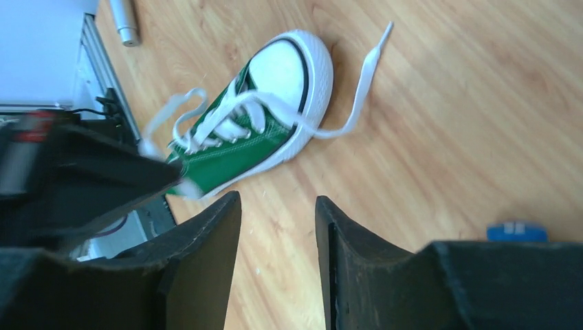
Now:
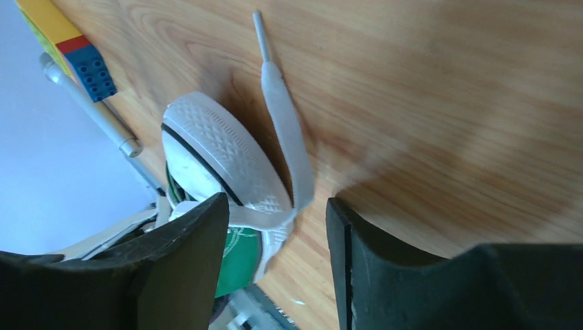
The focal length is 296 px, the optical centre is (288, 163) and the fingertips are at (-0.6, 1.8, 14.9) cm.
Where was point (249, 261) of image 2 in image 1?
[239, 167]
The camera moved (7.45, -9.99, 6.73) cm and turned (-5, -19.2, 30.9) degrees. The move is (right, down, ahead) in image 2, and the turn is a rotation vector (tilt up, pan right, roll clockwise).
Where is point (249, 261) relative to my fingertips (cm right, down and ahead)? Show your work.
Match in image 1: (239, 167)
Lens distortion: small
With the camera's turn undone = (239, 167) rotated by (5, 19.2, -30.9) degrees = (337, 140)
Shift in y = 140 - 261 = -121 px
Pixels from centre = 140 - 163 = -23 px
Depth = (focal length * move down - pixels from centre * move ahead) / shift = (296 * (-9.99) - (-23) * 6.73) / (-121) = (-2957.04 - (-154.79)) / (-121) = -2802.25 / (-121) = 23.2 cm
Right of the camera = (x - centre x) * depth / focal length = (249 - 288) * 23.2 / 296 = -3.1 cm
Down from the camera = (y - centre y) * depth / focal length = (261 - 163) * 23.2 / 296 = 7.7 cm
From the fingertips = (right, down, depth) - fingertips = (-3.1, 7.7, 23.2) - (-0.6, 1.8, 14.9) = (-2.5, 5.9, 8.3) cm
Between the fingers? no
